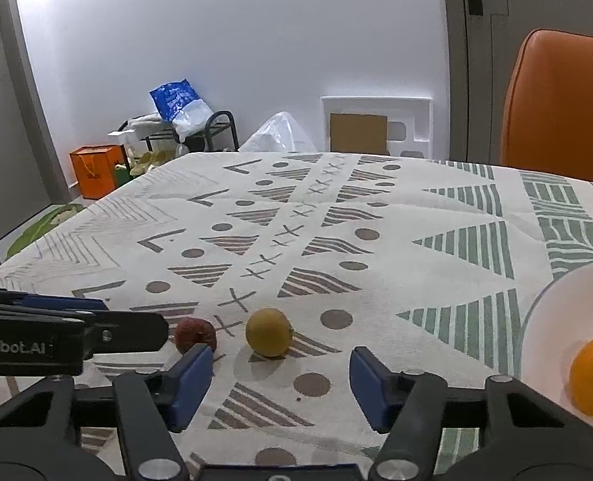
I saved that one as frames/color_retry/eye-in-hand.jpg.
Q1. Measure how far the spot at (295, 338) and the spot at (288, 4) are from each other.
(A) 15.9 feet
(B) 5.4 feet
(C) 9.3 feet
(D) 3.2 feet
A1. (B)

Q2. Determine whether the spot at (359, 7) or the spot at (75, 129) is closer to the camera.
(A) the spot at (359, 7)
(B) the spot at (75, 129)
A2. (A)

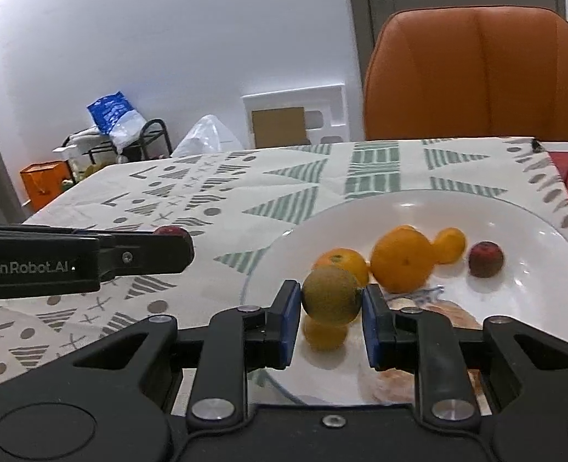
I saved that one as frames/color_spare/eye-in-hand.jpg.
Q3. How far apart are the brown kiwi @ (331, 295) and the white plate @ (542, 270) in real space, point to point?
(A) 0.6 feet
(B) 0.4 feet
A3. (A)

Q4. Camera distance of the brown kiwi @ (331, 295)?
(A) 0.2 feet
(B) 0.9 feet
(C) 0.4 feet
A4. (C)

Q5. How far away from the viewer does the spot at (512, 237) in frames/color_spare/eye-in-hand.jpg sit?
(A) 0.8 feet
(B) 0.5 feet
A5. (A)

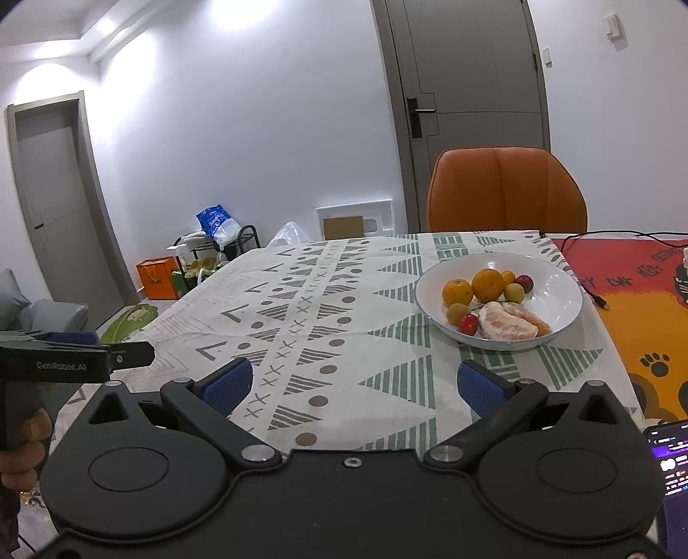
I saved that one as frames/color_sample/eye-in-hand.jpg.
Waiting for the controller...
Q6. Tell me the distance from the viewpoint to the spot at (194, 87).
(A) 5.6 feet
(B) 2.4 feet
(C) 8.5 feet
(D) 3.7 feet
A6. (A)

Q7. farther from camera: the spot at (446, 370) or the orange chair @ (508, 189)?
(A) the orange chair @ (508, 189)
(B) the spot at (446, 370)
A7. (A)

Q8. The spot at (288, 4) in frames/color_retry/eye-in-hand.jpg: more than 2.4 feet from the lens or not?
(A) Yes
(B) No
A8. (A)

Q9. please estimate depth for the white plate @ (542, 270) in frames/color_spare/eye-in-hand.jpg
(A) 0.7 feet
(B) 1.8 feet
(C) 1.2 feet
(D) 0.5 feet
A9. (A)

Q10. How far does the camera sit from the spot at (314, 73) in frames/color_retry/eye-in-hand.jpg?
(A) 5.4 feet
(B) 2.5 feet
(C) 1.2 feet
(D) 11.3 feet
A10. (A)

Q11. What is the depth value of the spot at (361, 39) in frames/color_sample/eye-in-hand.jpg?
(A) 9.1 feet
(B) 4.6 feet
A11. (B)

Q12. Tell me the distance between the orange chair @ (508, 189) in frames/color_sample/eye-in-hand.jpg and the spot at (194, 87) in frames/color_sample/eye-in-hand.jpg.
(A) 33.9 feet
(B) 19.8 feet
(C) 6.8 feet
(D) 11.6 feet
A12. (C)

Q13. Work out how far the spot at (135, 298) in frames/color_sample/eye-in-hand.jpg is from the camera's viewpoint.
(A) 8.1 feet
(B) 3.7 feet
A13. (A)

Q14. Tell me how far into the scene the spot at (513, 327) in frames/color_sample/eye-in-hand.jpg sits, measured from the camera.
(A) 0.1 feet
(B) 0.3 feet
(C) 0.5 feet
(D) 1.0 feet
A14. (D)

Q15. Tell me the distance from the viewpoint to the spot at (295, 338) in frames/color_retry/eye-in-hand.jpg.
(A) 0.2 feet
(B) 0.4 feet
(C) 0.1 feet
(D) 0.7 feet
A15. (D)

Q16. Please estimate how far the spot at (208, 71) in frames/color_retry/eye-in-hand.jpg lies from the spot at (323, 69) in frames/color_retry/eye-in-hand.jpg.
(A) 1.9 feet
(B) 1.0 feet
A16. (A)

